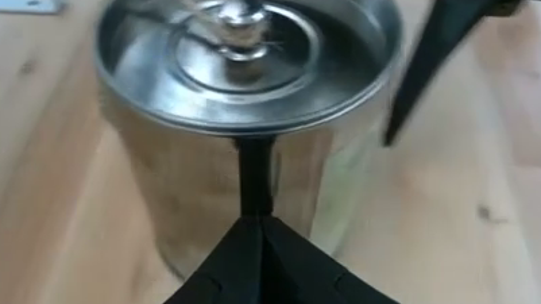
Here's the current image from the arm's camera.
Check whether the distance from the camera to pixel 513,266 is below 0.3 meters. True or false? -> true
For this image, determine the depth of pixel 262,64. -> 120 millimeters
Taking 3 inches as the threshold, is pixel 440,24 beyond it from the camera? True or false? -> true
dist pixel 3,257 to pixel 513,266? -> 202 millimeters
